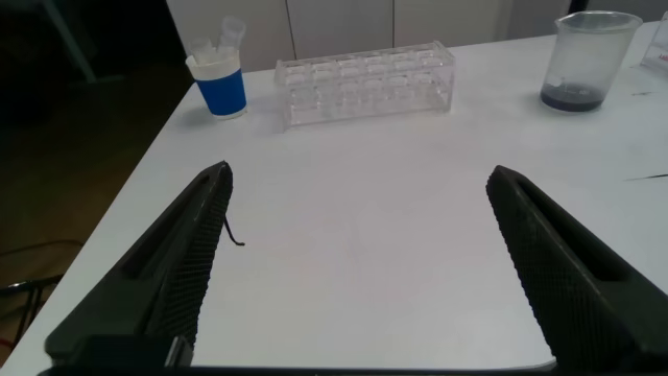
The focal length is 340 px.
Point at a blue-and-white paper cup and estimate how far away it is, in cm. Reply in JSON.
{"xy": [216, 76], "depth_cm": 47.9}
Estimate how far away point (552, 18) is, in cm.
116.4
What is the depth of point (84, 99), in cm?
275.9
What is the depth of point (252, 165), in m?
0.426
